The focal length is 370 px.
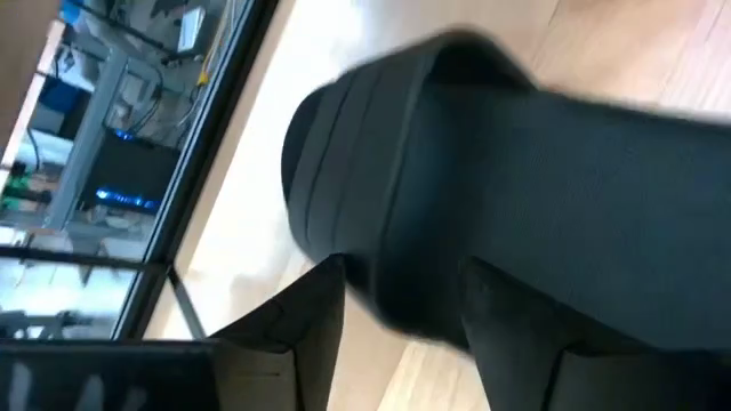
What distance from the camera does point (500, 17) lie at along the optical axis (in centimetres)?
16.9

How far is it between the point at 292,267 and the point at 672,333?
0.588ft

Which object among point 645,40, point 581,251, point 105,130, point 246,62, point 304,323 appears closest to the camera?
point 304,323

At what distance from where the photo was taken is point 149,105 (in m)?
2.785

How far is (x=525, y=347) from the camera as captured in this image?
0.222 ft

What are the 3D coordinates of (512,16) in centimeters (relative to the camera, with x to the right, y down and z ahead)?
(6.5, -8.7, 16.6)

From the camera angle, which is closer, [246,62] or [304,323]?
[304,323]

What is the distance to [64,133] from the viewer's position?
8.980 feet

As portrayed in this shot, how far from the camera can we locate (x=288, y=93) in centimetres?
27.4

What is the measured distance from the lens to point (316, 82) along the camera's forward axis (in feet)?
0.833

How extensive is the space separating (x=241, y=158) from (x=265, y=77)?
0.231 feet

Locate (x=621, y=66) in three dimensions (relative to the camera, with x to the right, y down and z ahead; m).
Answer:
(0.091, -0.051, 0.131)

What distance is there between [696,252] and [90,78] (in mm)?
3392

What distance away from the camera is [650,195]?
104mm

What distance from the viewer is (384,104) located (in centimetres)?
12.0

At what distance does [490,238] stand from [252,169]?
0.210m

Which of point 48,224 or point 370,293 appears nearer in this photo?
point 370,293

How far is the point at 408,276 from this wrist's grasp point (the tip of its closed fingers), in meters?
0.008

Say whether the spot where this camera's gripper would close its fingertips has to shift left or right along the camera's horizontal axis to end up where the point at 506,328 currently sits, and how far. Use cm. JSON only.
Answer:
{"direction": "right", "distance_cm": 1.8}

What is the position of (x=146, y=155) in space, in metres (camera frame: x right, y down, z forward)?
(-1.485, -0.358, 2.456)

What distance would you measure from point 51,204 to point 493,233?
126.76 inches

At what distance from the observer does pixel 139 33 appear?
280.5 centimetres

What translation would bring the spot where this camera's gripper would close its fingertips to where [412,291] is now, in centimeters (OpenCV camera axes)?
(0.4, 0.7, 0.7)

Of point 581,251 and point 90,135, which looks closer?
point 581,251

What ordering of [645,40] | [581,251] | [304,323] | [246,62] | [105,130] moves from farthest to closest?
[105,130], [246,62], [645,40], [581,251], [304,323]

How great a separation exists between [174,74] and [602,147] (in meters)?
3.248

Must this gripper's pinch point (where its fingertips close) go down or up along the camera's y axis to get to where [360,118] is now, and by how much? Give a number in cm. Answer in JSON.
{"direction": "up", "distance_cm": 5.1}
